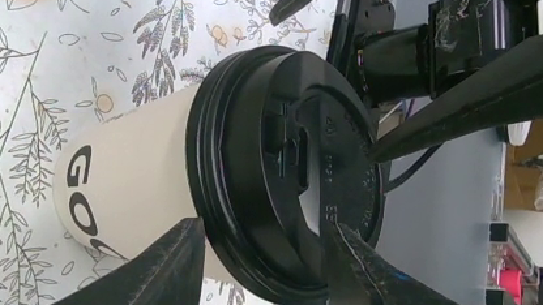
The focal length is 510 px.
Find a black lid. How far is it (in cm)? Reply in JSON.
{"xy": [277, 127], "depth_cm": 14.9}
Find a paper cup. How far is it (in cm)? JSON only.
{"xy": [231, 151], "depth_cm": 14.8}
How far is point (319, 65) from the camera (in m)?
0.178
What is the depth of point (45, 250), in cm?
22.2
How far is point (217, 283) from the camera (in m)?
0.305
